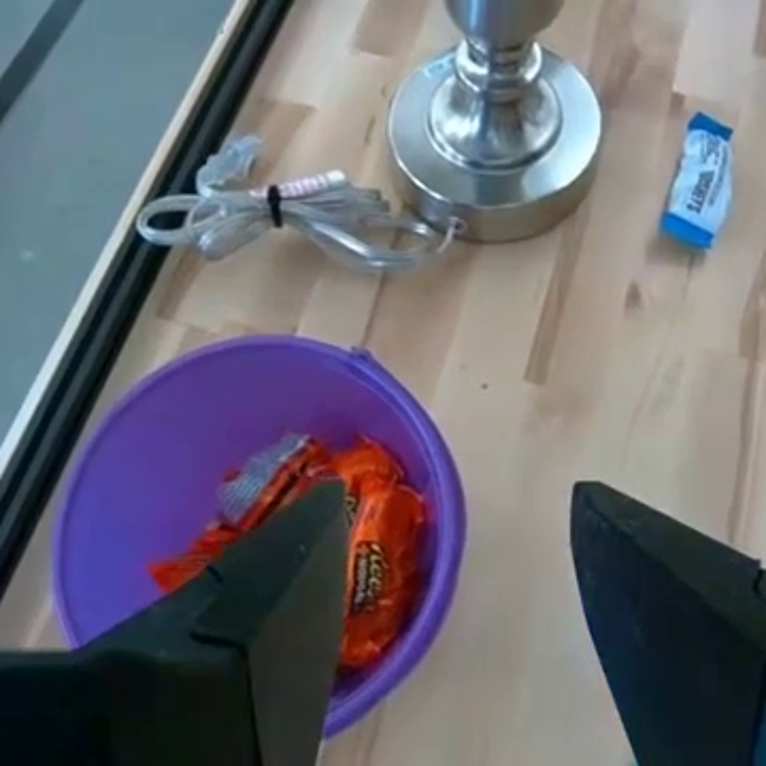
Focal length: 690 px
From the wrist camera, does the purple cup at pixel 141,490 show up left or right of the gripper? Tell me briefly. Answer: Looks like left.
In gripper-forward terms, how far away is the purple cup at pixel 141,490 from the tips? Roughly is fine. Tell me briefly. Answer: About 16 centimetres, forward only.
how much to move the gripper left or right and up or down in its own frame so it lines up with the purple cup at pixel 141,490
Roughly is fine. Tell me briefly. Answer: Move 12 centimetres to the left and 8 centimetres down.
